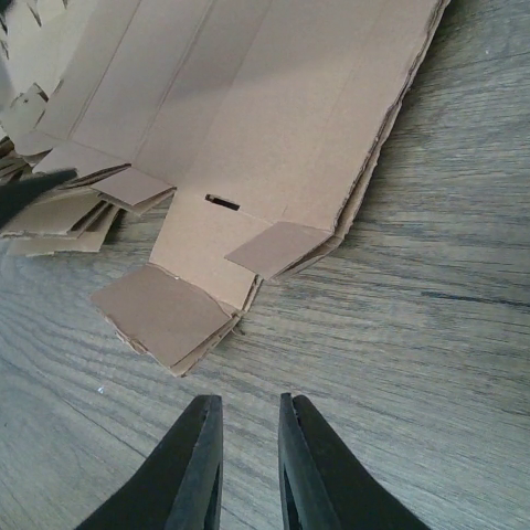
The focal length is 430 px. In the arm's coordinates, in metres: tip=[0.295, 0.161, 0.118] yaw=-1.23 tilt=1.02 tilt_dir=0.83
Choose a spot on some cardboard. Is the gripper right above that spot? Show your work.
Cardboard: at (256, 107)
Where the gripper would land: (410, 434)
Gap right in the image: about -0.063 m
Gap up in the image: about 0.194 m
Image right, in the arm's axes = (cos(yaw), sin(yaw)) = (cos(-1.23), sin(-1.23)) = (0.334, -0.942)
Image up, in the arm's axes = (-sin(yaw), cos(yaw)) = (0.942, 0.334)
Move = gap right * image right + gap up * image up = -0.063 * (0.334, -0.942) + 0.194 * (0.942, 0.334) = (0.162, 0.124) m
New position = tip + move = (0.295, 0.161) + (0.162, 0.124) = (0.457, 0.285) m
Distance to move = sqrt(0.162^2 + 0.124^2) = 0.204 m
Lined up (within 0.02 m)? 0.204 >= 0.02, so no
